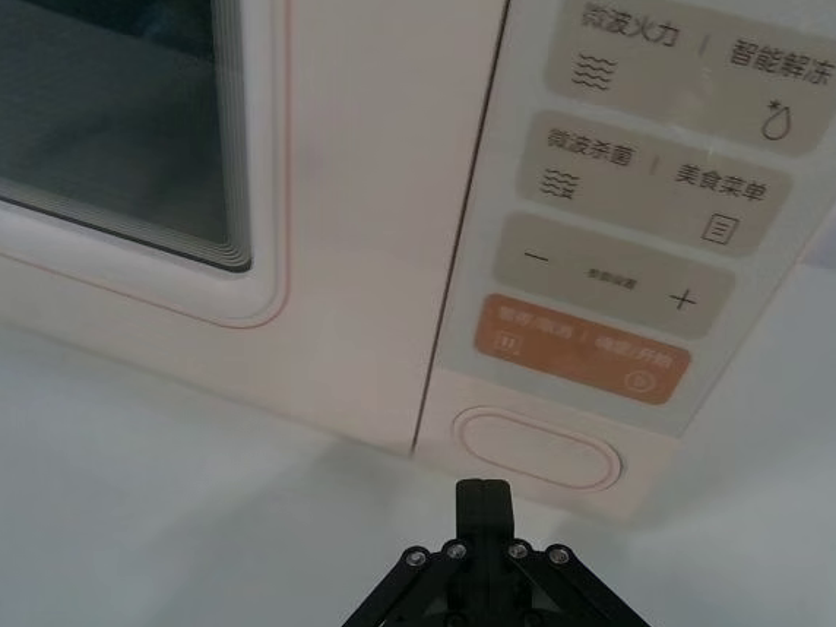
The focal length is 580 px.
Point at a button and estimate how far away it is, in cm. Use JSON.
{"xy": [541, 449], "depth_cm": 19.0}
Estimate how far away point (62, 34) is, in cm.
15.3
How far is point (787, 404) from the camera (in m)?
0.294
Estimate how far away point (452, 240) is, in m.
0.152
